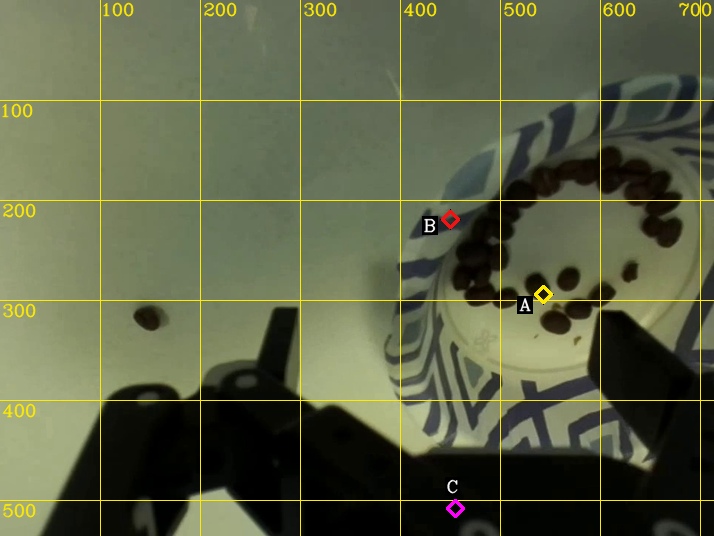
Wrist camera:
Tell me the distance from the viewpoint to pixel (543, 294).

8.5 in

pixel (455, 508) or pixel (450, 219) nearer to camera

pixel (455, 508)

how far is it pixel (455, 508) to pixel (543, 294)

6.2 in

